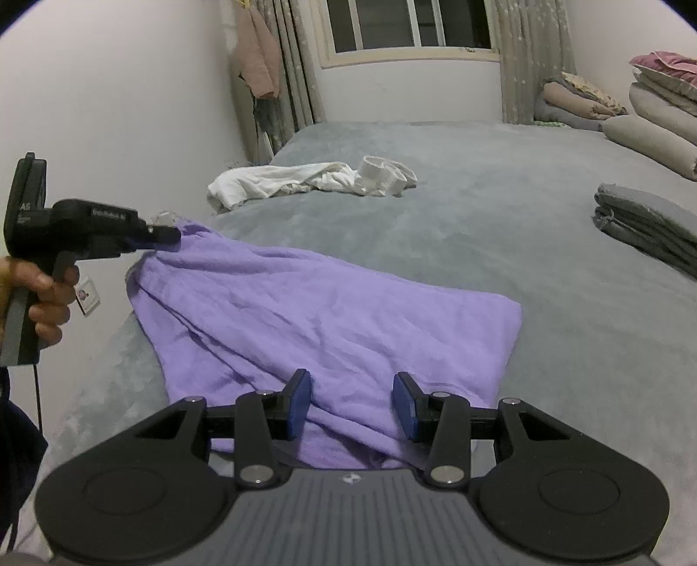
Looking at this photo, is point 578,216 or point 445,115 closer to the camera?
point 578,216

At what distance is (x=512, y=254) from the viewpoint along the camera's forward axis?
11.25 inches

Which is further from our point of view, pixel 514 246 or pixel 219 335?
pixel 514 246

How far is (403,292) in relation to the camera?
9.02 inches

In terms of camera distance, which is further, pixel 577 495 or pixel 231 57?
pixel 231 57

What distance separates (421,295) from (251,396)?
0.157 m

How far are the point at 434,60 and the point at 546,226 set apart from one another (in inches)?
94.66

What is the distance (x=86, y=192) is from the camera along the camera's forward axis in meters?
0.783

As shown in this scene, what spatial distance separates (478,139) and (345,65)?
5.870ft

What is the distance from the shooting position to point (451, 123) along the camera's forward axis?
1152 millimetres

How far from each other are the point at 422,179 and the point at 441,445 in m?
0.514

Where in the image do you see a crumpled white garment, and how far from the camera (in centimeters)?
(305, 181), 51.2 centimeters

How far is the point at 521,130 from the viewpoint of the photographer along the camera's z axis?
3.323ft

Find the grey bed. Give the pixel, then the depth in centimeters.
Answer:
(501, 227), 33.6 centimeters

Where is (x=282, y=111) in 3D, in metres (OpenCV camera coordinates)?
(-0.493, -1.363, 2.008)

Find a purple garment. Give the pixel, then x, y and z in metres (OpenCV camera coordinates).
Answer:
(331, 314), at (-0.013, 0.008, 0.215)

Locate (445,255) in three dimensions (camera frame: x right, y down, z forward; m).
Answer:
(0.090, -0.044, 0.296)

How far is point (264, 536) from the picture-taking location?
0.039m

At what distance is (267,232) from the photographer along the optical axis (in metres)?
0.374

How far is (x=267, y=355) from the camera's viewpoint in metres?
0.187
